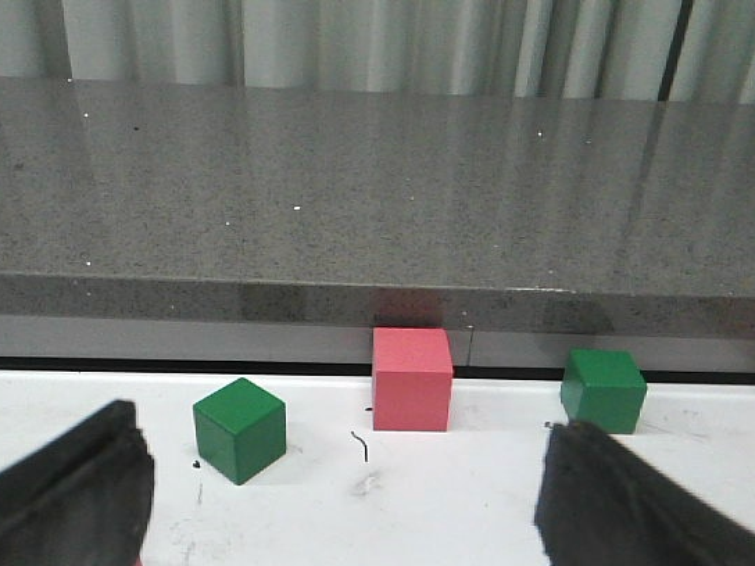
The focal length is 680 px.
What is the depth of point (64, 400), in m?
0.561
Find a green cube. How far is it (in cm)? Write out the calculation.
Pixel: (239, 419)
Edge pixels: (200, 455), (282, 401)
Span in the image = √((282 - 200)² + (455 - 401)²) = 98 px
Physical span ≈ 7.4 cm
Depth = focal length × physical span / span in the image = 680 × 7.4 / 98 = 51.3 cm
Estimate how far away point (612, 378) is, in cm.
52.9
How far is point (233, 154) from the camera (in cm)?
80.3
